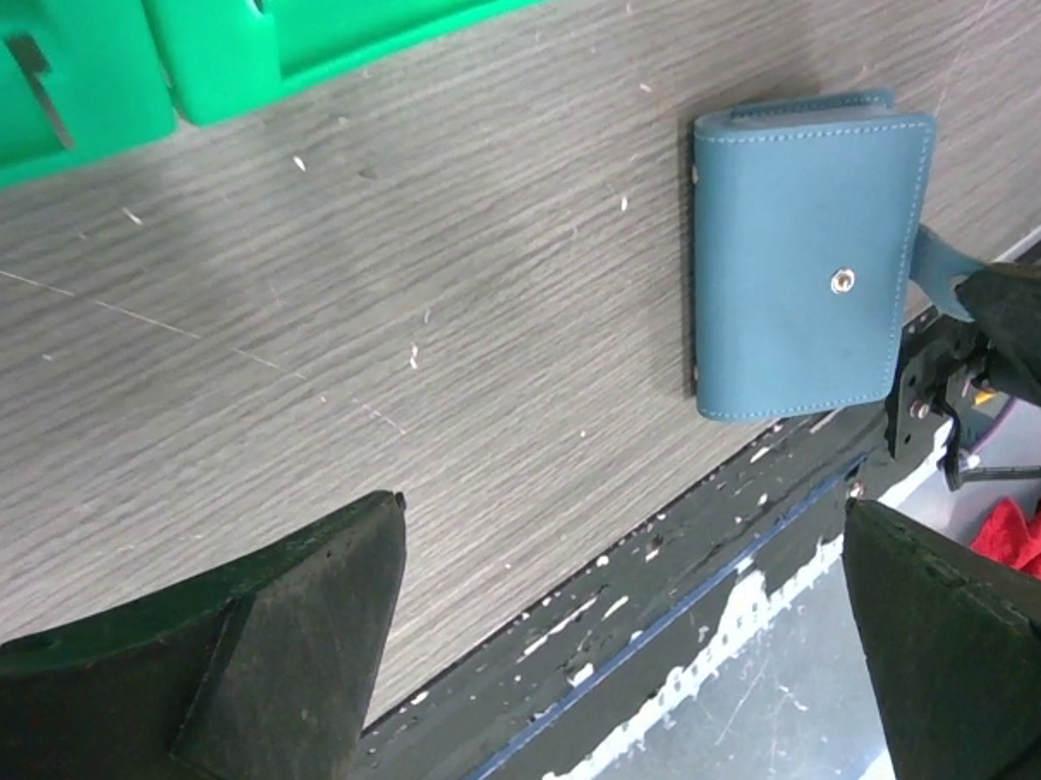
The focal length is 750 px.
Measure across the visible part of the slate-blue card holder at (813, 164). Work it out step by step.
True size ≈ 7.3 cm
Edges: (694, 255), (911, 255)
Size in pixels = 911 - 694 = 217 px
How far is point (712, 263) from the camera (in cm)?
24.0
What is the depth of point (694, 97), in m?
0.23
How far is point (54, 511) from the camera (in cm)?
16.0
